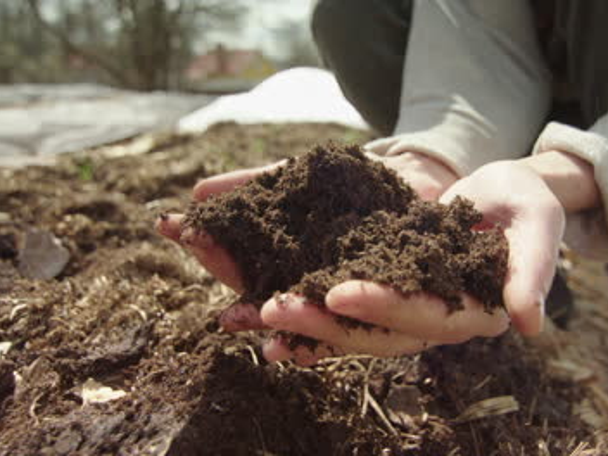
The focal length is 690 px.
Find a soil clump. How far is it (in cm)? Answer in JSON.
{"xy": [351, 234], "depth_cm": 34.2}
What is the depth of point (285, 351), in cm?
32.4
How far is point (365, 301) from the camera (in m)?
0.289
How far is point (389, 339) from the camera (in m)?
0.309
